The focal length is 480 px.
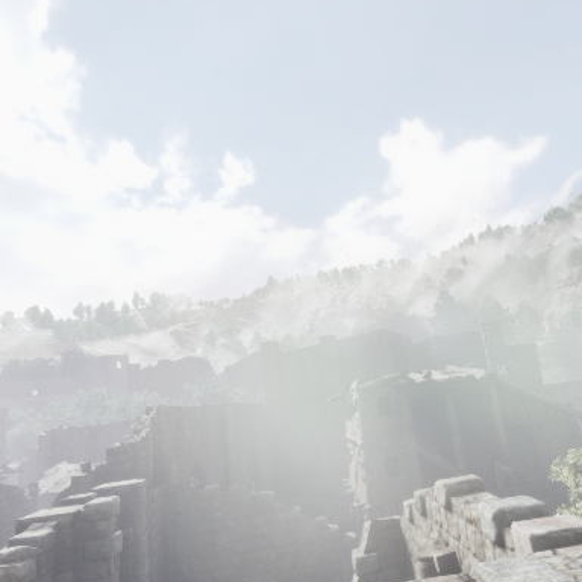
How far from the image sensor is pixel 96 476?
21224 millimetres

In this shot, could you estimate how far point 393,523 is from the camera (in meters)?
13.0

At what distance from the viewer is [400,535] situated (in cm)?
1296

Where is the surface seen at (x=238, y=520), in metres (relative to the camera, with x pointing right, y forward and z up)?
(-2.11, 21.79, -10.25)

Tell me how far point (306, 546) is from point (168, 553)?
5802 millimetres

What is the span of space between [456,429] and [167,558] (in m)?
14.0

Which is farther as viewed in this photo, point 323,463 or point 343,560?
point 323,463

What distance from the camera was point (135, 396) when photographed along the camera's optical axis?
5954 centimetres

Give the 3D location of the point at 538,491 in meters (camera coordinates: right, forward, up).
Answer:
(13.08, 23.58, -10.71)

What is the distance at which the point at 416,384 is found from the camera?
76.0 ft

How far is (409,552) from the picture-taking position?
39.5 ft

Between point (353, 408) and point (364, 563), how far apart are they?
1365 cm

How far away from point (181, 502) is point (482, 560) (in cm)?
1797

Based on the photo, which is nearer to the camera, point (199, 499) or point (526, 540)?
point (526, 540)

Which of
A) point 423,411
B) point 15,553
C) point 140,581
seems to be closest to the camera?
point 15,553

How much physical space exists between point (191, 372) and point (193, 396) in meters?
13.3

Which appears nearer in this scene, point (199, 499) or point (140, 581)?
point (140, 581)

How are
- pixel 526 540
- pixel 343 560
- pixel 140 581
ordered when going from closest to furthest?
1. pixel 526 540
2. pixel 140 581
3. pixel 343 560

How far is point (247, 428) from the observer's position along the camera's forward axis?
111 ft

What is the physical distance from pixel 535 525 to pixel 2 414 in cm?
6858

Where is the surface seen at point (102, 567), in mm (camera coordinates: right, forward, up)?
(-4681, 13196, -7171)

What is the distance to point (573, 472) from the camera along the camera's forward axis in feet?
33.6

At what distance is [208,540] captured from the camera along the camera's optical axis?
21.6 metres
